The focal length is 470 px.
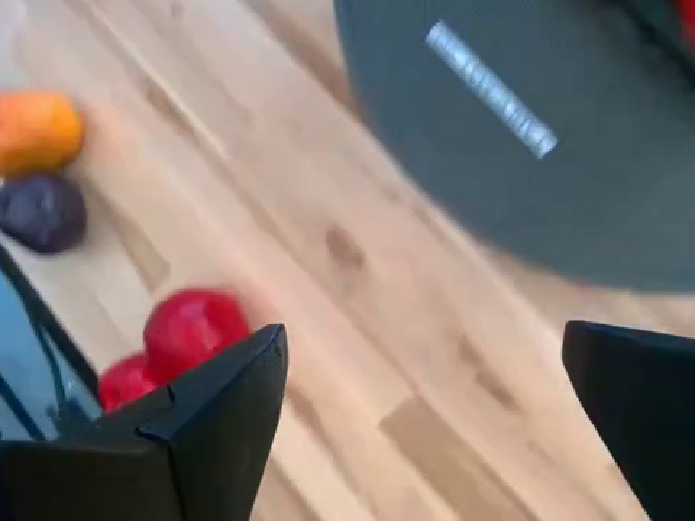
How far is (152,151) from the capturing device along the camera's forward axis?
14.40 inches

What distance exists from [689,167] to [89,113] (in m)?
0.42

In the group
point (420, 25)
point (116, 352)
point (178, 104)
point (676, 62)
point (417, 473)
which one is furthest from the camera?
point (116, 352)

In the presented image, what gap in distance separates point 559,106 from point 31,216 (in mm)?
369

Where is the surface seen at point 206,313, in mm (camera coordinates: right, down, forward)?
(-90, 34, 309)

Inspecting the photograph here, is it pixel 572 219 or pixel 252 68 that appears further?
pixel 252 68

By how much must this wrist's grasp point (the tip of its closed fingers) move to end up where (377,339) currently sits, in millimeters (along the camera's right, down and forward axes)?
(1, 33, 198)

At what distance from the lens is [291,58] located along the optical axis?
0.31m

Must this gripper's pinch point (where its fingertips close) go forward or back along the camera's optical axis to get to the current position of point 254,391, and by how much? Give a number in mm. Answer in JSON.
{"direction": "back", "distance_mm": 23}

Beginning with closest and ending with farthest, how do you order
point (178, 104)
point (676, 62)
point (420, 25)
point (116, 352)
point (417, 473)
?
point (676, 62)
point (420, 25)
point (417, 473)
point (178, 104)
point (116, 352)

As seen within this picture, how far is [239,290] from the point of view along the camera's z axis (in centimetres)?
34.6

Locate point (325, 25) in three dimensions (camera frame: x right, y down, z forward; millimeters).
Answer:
(-14, -149, 298)

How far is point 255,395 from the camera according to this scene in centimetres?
8.6

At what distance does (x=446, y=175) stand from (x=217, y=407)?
23.2 centimetres

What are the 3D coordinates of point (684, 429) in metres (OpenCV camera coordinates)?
(0.051, 0.026, 0.067)

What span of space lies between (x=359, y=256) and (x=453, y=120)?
102 mm

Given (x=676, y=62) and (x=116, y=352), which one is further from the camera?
(x=116, y=352)

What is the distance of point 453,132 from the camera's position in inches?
10.70

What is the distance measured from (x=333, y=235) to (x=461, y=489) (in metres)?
0.18

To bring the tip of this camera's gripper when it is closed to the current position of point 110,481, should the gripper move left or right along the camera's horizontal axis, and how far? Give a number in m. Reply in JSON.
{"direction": "left", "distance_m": 0.042}

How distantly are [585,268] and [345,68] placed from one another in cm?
18.8

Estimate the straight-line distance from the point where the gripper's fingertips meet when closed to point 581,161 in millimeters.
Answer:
190

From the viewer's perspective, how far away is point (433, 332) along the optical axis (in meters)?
0.29

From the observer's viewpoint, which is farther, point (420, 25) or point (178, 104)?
point (178, 104)

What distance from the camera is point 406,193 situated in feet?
0.95

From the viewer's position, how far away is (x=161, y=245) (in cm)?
37.2

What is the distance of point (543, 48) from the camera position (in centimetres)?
24.7
